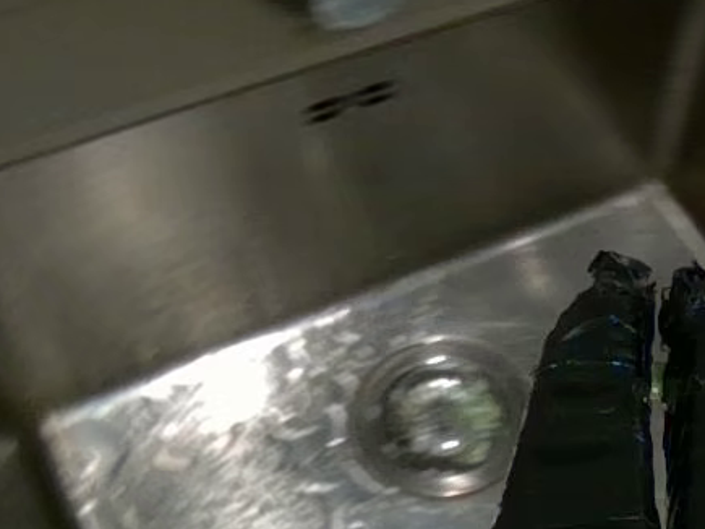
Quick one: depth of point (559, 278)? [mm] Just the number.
704
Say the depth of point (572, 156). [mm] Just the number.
679
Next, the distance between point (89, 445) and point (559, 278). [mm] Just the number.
317
